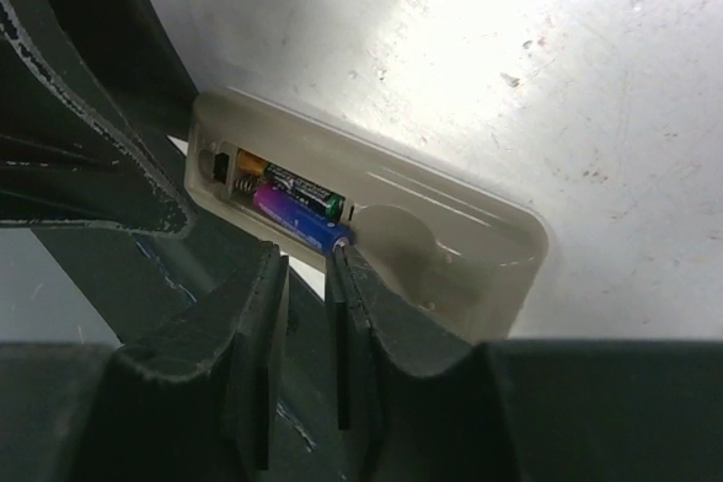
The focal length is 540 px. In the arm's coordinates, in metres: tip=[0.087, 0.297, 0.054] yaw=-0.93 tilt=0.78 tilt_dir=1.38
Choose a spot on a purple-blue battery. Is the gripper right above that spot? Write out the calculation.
Purple-blue battery: at (285, 212)
Spot straight below the gripper: (348, 223)
Offset right in the image ≈ -0.023 m
Offset up in the image ≈ 0.000 m
Image right, in the arm's axes = (cos(yaw), sin(yaw)) = (cos(-0.93), sin(-0.93)) = (0.598, -0.802)
Image up, in the arm's axes = (-sin(yaw), cos(yaw)) = (0.802, 0.598)
Move = offset right × image right + offset up × image up = -0.023 × (0.598, -0.802) + 0.000 × (0.802, 0.598) = (-0.014, 0.018) m
Target = tip + move = (0.087, 0.297) + (-0.014, 0.018) = (0.073, 0.315) m
Distance to move = √((-0.014)² + 0.018²) = 0.023 m
Lined up (within 0.02 m)? 0.023 ≥ 0.02, so no
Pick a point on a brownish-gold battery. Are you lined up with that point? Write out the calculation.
Brownish-gold battery: at (248, 162)
Spot straight below the gripper: (348, 223)
Offset right in the image ≈ -0.042 m
Offset up in the image ≈ 0.012 m
Image right, in the arm's axes = (cos(yaw), sin(yaw)) = (cos(-0.93), sin(-0.93)) = (0.598, -0.802)
Image up, in the arm's axes = (-sin(yaw), cos(yaw)) = (0.802, 0.598)
Move = offset right × image right + offset up × image up = -0.042 × (0.598, -0.802) + 0.012 × (0.802, 0.598) = (-0.015, 0.041) m
Target = tip + move = (0.087, 0.297) + (-0.015, 0.041) = (0.072, 0.338) m
Distance to move = √((-0.015)² + 0.041²) = 0.044 m
Lined up (within 0.02 m)? 0.044 ≥ 0.02, so no
